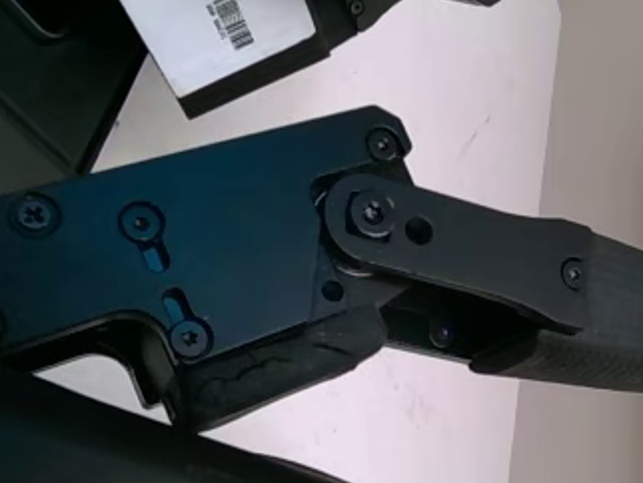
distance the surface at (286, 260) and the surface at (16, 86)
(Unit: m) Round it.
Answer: About 0.13 m.
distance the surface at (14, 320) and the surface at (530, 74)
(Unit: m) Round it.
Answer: About 0.77 m.
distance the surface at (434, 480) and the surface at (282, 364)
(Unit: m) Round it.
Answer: About 0.46 m.
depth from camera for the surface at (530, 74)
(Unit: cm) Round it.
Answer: 79 cm from the camera.
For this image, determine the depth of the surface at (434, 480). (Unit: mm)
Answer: Roughly 513 mm.
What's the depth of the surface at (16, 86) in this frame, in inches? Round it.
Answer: Estimated at 8 in.
